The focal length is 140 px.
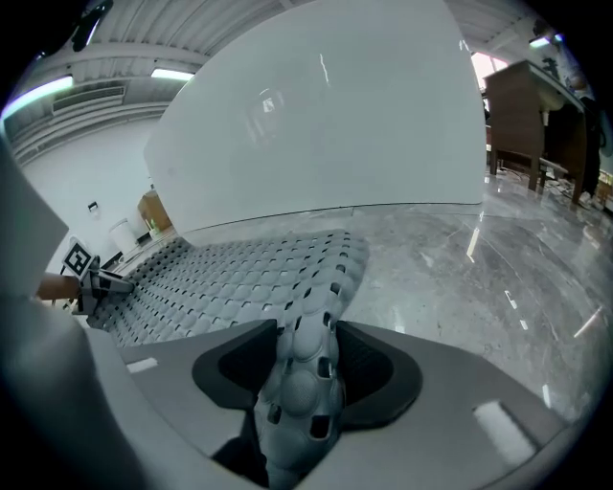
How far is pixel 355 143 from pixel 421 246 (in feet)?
0.819

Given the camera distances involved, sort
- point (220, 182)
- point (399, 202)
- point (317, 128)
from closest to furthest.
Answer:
point (317, 128), point (399, 202), point (220, 182)

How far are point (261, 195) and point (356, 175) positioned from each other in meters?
0.274

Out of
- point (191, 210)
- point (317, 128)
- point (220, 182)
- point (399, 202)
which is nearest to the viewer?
point (317, 128)

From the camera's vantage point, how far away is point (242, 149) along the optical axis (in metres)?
0.342

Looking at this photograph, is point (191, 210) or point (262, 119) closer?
point (262, 119)

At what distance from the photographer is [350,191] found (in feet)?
1.074

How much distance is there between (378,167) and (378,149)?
40 millimetres

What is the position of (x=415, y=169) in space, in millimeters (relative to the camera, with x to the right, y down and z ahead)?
(241, -173, 248)

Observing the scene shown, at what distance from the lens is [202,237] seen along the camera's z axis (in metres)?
0.468

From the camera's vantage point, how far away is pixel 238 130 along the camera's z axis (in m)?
0.310

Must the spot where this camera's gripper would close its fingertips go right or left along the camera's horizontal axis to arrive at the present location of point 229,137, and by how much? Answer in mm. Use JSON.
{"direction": "left", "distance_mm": 211}

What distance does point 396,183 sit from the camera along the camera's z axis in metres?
0.279

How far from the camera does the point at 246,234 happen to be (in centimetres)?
36.3

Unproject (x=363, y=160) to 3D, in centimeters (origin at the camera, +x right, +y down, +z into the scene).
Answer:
(12.9, -19.6, 27.7)

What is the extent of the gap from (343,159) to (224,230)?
42.7 cm

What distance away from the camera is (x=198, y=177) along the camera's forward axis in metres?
0.442

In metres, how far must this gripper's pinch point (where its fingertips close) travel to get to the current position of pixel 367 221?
0.227

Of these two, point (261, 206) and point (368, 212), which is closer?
point (368, 212)

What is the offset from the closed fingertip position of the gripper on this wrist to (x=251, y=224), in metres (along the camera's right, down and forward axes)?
(-0.159, -0.129, 0.322)

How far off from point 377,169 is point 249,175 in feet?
1.128

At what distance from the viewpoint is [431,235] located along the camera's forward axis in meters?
0.178

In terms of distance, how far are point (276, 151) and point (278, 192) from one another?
0.363ft

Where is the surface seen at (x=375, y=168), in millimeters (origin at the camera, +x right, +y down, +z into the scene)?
(158, -178, 279)

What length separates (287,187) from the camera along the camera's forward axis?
371mm

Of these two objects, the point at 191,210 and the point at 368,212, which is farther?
the point at 191,210
